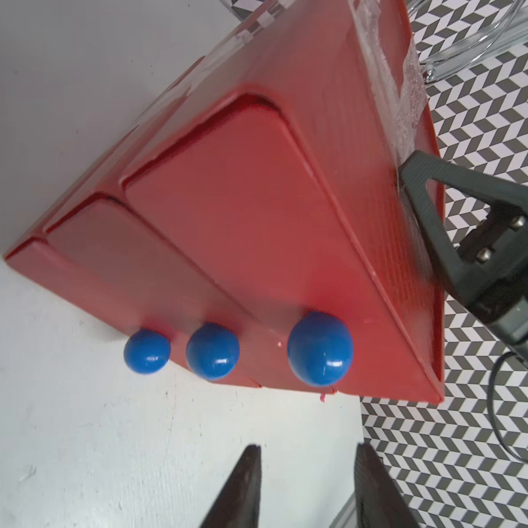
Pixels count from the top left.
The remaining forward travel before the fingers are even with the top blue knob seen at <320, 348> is 1.4 inches.
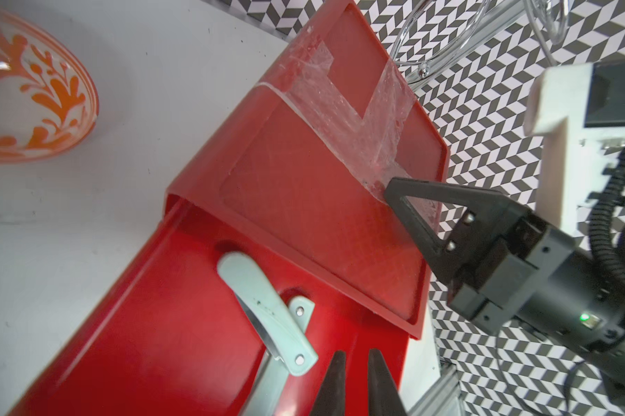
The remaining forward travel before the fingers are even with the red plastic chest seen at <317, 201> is 2.7 inches.
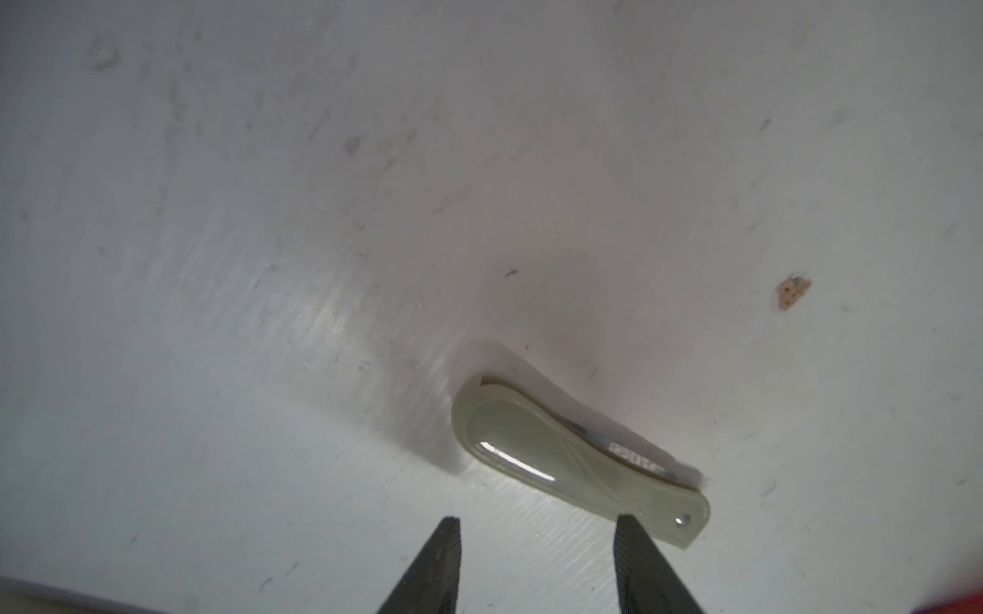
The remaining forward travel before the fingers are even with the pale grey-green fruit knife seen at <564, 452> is 0.5 inches.
